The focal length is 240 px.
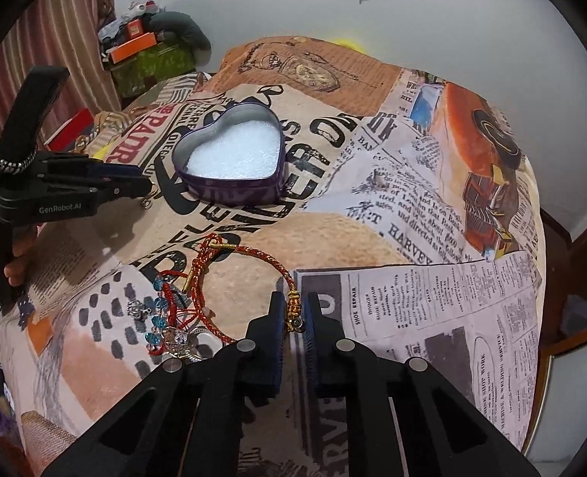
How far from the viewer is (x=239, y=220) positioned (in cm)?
18.2

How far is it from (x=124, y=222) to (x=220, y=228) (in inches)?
3.75

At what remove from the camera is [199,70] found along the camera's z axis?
1.31 metres

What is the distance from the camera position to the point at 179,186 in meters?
0.20

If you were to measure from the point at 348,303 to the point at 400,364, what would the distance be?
0.06m

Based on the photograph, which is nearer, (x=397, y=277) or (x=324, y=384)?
(x=324, y=384)

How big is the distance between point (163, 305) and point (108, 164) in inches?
6.38

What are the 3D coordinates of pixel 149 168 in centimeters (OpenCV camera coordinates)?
(-15.4, -7.5, 21.1)

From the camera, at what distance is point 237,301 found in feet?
0.39

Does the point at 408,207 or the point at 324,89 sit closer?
the point at 408,207

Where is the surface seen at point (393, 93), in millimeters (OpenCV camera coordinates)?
(233, -338, 439)

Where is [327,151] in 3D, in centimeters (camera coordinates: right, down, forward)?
(3.4, -8.7, 22.3)

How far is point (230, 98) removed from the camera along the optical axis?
33.9 centimetres

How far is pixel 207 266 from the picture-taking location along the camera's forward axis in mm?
127

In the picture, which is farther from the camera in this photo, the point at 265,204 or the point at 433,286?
the point at 265,204

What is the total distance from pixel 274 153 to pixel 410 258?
137 millimetres

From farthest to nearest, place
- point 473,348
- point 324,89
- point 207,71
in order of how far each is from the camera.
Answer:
point 207,71
point 324,89
point 473,348

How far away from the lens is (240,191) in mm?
180

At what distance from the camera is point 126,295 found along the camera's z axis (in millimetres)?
109

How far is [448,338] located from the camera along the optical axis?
133 millimetres

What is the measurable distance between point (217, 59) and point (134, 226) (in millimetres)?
1646

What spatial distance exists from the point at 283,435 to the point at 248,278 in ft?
0.28

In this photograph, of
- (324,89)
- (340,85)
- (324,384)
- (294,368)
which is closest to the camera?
(324,384)
